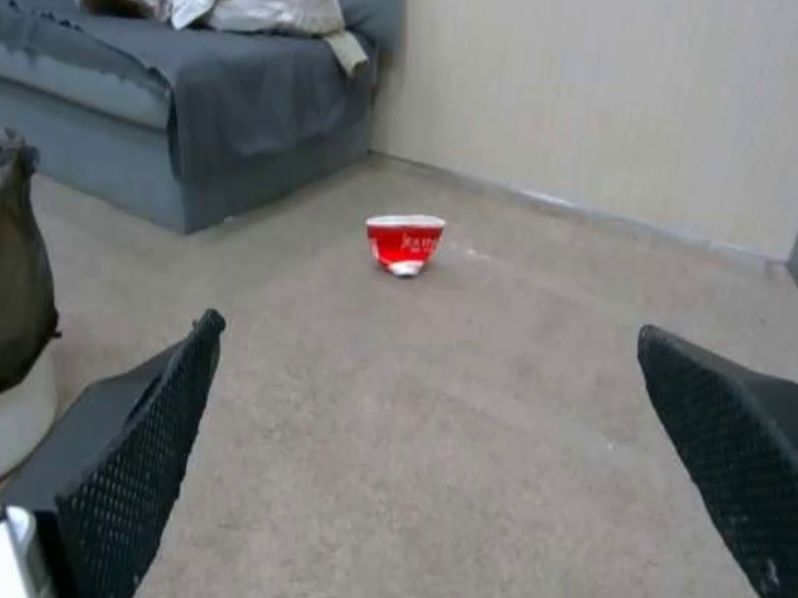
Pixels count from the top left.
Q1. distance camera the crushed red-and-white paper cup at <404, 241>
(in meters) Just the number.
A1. 0.976

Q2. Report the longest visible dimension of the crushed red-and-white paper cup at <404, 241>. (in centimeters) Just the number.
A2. 13.1

